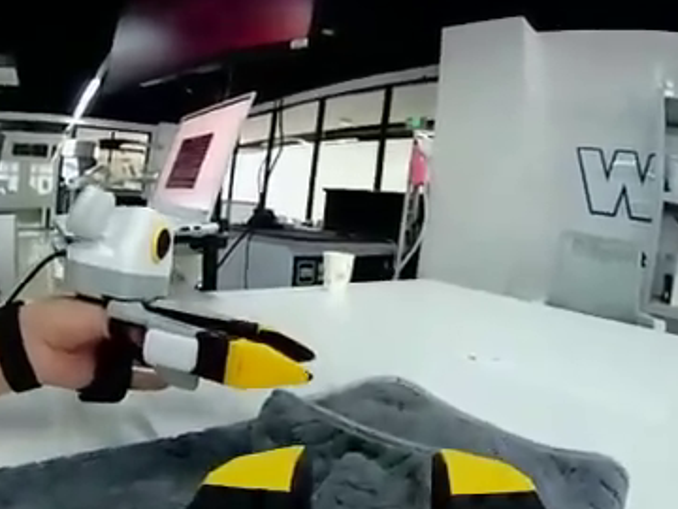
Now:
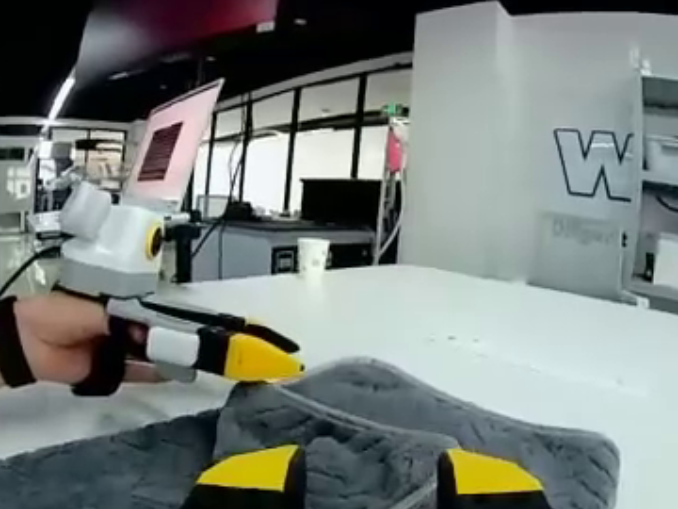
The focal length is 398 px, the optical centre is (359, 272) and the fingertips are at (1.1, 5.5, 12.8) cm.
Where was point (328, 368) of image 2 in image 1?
[356, 385]
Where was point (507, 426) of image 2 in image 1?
[524, 447]
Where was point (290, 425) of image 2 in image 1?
[320, 439]
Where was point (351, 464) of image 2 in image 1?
[380, 479]
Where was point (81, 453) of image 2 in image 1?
[117, 458]
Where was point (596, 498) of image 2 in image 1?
out of view
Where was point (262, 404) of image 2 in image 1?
[293, 418]
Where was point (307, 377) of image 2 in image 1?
[335, 393]
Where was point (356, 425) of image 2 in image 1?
[384, 440]
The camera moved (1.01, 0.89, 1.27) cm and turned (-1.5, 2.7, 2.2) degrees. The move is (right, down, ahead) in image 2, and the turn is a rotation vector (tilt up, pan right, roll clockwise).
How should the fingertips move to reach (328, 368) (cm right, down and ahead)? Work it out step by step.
In image 1: (356, 385)
Lens distortion: too large to triangulate
Depth ≈ 32.2 cm
Right of the camera ≈ -2.6 cm
Down from the camera ≈ 8.0 cm
Offset = (right, down, depth) − fingertips = (-2.6, 8.0, 32.2) − (1.1, 5.5, 12.8) = (-3.7, 2.5, 19.4) cm
Between the fingers? no
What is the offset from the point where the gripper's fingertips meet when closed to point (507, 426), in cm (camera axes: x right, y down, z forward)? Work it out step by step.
In image 1: (524, 447)
Lens distortion: too large to triangulate
Depth ≈ 24.7 cm
Right of the camera ≈ 10.2 cm
Down from the camera ≈ 10.7 cm
Offset = (right, down, depth) − fingertips = (10.2, 10.7, 24.7) − (1.1, 5.5, 12.8) = (9.1, 5.2, 11.9) cm
Between the fingers? no
